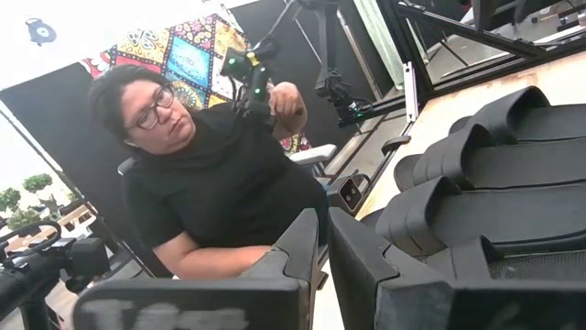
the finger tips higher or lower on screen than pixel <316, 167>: Lower.
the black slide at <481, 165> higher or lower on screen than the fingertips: Higher.
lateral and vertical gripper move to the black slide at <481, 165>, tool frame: 21.3 cm right / 6.7 cm down.
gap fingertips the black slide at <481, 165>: 32.6 cm.
